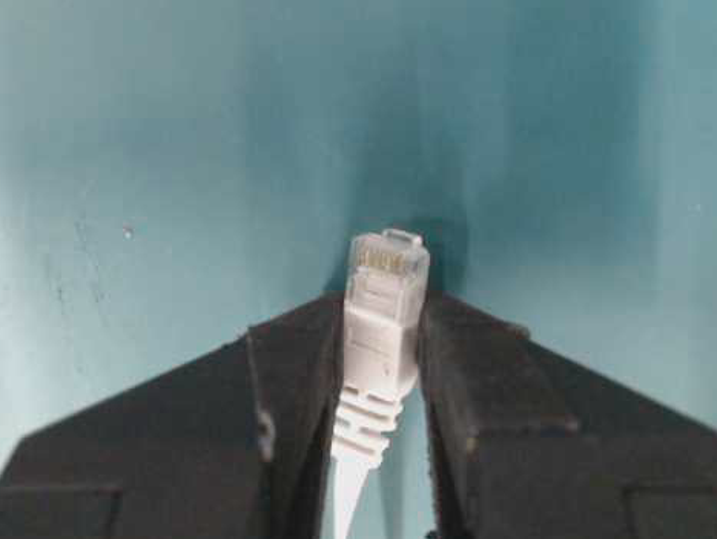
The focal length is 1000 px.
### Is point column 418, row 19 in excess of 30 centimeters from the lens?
No.

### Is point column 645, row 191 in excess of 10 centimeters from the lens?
Yes.

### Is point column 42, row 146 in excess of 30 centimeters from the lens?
No.

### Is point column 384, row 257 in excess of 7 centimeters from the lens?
Yes.

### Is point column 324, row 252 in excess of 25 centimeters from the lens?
No.

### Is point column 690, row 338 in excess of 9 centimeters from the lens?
Yes.

